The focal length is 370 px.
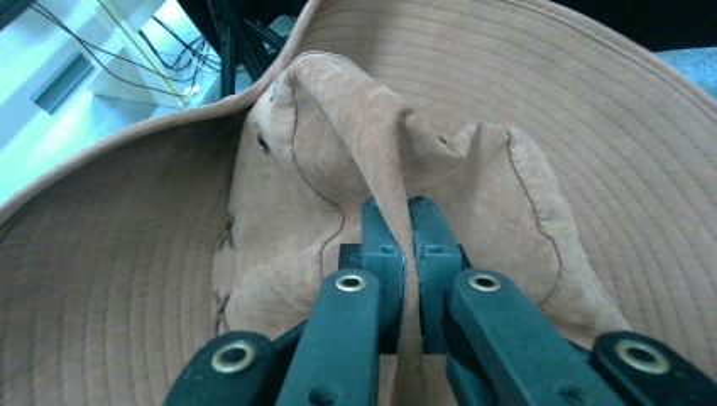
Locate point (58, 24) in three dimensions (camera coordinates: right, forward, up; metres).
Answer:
(-0.849, 1.034, 0.506)

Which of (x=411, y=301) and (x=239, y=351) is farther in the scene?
(x=411, y=301)

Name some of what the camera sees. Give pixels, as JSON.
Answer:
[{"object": "ribbed brim", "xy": [102, 271]}]

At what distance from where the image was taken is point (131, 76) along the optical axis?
1.398 meters

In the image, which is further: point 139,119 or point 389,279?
point 139,119

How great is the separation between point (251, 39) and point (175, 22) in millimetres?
449

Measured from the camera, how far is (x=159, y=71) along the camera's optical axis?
1380 mm

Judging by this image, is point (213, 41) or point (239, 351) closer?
point (239, 351)

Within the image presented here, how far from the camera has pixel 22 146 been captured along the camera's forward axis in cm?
106.6

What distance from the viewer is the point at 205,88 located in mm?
1507

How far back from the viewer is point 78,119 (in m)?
1.599

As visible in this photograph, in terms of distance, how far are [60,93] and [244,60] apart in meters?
0.569

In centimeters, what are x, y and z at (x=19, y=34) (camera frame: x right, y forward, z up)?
(-89.8, 97.1, 44.6)

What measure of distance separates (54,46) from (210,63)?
0.550 metres

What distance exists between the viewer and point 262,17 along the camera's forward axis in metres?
1.276

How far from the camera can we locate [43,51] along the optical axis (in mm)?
1031

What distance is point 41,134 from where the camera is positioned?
1097mm

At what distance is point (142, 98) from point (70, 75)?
43.0cm
